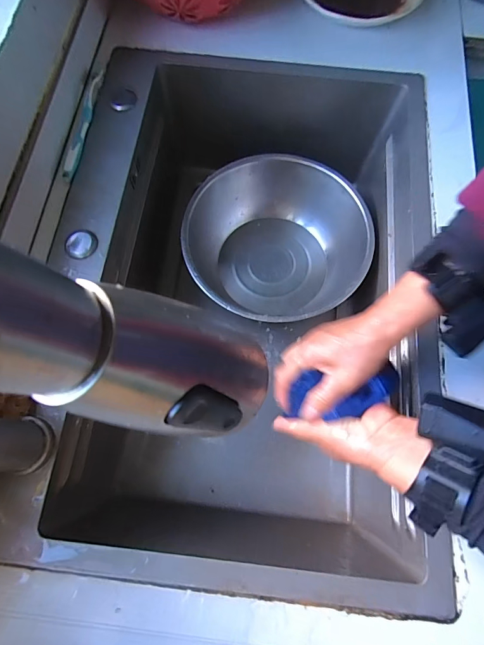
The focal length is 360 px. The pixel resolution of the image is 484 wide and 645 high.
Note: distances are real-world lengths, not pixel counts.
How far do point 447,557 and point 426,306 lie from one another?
0.234 metres

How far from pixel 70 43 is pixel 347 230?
482 millimetres

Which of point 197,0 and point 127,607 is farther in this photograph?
point 197,0

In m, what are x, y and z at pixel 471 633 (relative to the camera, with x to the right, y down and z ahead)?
(0.200, 0.272, 0.316)

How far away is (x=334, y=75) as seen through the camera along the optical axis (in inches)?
20.88

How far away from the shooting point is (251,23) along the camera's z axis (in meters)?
0.538

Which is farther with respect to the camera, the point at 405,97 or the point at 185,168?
the point at 185,168

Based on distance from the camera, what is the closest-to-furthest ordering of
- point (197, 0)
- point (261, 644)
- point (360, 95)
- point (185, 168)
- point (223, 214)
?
point (261, 644) → point (197, 0) → point (360, 95) → point (223, 214) → point (185, 168)

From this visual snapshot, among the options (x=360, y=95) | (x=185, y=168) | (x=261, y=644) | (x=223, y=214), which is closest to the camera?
(x=261, y=644)

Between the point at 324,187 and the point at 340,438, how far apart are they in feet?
1.465

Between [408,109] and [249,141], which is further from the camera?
[249,141]

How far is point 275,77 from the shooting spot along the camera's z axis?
530 millimetres

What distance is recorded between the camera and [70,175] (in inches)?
17.91

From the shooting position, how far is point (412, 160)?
19.37 inches

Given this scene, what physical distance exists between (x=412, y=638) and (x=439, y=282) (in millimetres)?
309

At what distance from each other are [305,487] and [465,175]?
47.8 centimetres

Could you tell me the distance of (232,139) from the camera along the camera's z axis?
0.657 m

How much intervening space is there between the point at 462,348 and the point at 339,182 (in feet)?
1.212

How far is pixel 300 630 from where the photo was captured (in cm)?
31.5

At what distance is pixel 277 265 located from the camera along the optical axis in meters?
0.661

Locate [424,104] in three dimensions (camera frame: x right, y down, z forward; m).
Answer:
(0.258, -0.307, 0.510)

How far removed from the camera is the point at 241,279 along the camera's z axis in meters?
0.652

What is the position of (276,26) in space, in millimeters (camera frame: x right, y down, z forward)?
(51, -439, 536)
